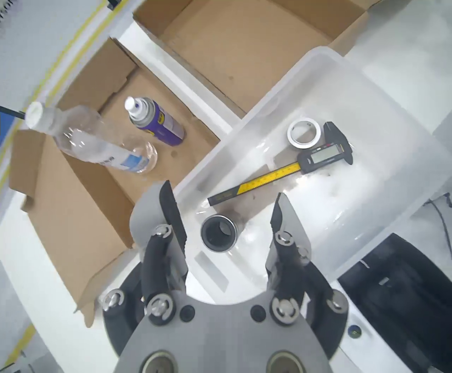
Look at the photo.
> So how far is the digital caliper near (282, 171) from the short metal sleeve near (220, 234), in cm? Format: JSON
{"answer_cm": 13.7}
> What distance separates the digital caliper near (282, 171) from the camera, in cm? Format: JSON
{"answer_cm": 26.6}
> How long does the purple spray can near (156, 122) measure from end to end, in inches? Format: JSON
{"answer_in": 4.4}
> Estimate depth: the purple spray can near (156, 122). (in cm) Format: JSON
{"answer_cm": 23.5}
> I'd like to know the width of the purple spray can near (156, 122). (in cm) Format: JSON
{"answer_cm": 4.1}
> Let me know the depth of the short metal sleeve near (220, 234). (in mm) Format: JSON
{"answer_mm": 244}
